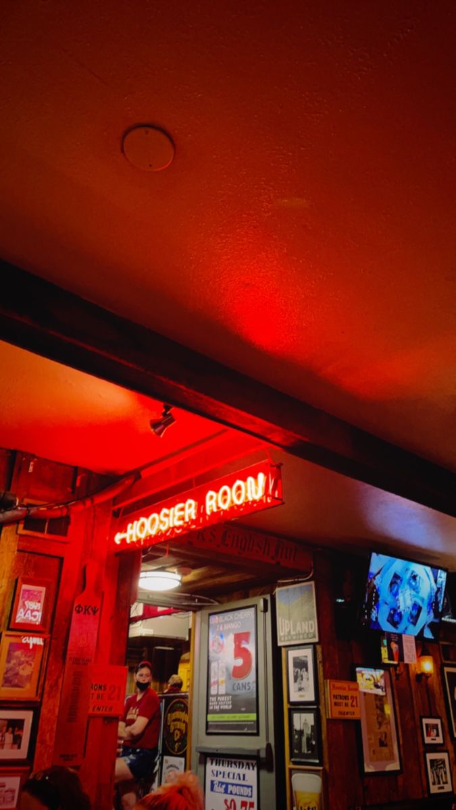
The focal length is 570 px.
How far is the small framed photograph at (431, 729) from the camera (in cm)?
660.2
